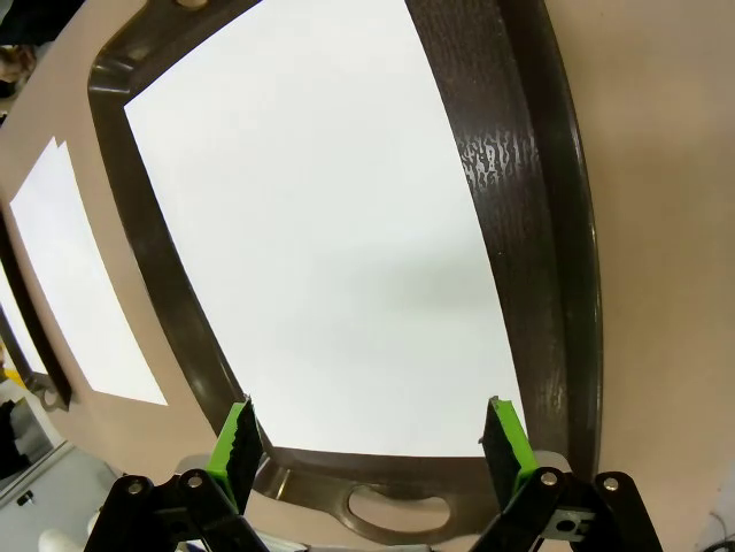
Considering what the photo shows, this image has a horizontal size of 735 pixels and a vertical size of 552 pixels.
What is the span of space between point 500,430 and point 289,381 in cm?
19.4

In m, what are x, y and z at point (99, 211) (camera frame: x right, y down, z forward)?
(-0.246, -0.071, 0.315)

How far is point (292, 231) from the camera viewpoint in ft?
0.755

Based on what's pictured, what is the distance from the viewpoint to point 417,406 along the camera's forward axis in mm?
245

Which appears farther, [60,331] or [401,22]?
[60,331]

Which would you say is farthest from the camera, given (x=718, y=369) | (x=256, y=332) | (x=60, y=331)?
(x=60, y=331)

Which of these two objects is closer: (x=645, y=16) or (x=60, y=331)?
(x=645, y=16)

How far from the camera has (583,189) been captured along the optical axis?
155mm

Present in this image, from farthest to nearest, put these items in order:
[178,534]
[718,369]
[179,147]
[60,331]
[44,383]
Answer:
[44,383]
[60,331]
[179,147]
[718,369]
[178,534]

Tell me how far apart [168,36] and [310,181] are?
140mm

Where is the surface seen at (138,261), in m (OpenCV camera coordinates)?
(-0.168, -0.020, 0.267)

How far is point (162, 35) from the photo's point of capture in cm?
20.3

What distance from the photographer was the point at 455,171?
0.179 metres

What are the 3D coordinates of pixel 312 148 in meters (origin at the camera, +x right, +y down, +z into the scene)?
(-0.029, -0.072, 0.203)

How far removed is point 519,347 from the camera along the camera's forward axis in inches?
7.87

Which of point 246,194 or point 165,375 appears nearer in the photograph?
point 246,194

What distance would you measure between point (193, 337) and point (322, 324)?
0.389 ft

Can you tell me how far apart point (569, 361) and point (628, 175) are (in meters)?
0.095

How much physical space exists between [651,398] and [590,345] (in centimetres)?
6.6

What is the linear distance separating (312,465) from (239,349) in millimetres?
115

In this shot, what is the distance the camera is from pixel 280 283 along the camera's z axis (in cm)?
25.0

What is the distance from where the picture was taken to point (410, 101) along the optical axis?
17.3cm

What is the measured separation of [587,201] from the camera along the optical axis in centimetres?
15.4
